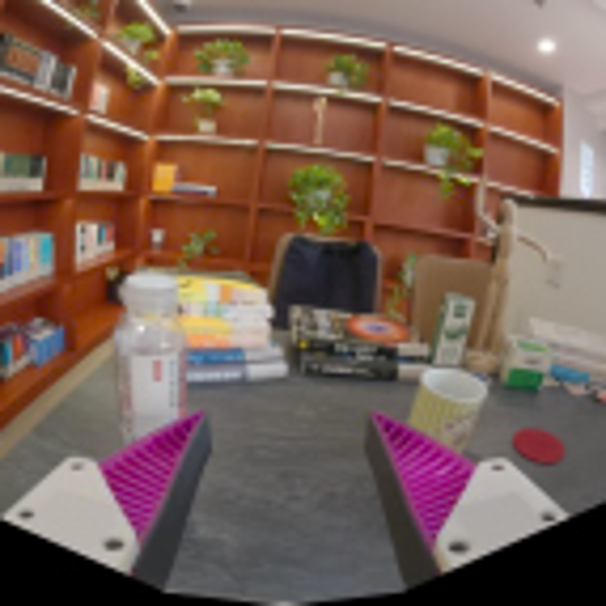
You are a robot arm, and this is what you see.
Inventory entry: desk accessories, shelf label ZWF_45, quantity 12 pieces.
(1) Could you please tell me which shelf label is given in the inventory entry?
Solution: ZWF_45
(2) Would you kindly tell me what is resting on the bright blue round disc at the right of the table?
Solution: Nothing; the disc is red, not blue.
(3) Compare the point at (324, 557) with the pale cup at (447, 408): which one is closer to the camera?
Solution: point at (324, 557)
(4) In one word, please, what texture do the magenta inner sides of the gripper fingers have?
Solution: Ribbed
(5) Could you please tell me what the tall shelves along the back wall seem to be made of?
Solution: Reddish-brown wood
